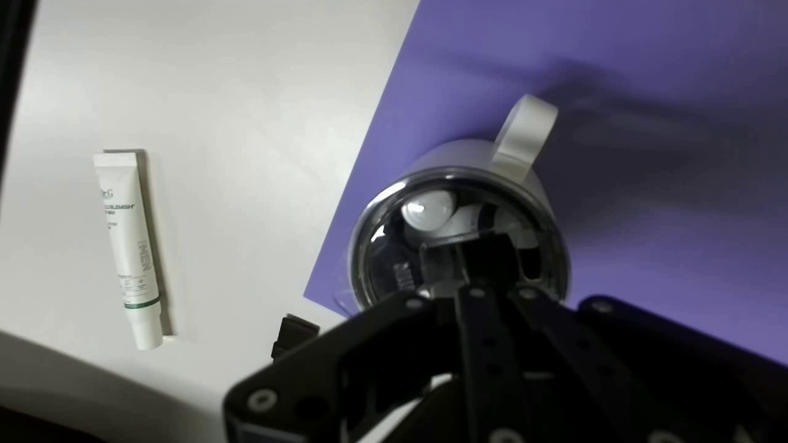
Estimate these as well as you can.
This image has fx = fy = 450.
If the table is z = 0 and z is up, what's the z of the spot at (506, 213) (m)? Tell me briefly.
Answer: It's 0.093 m up.
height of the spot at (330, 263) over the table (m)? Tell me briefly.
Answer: It's 0.000 m up.
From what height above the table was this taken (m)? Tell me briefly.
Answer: The camera is at 0.263 m.
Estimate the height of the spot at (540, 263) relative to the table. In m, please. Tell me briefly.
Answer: It's 0.098 m up.
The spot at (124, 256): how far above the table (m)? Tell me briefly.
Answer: Its height is 0.018 m.
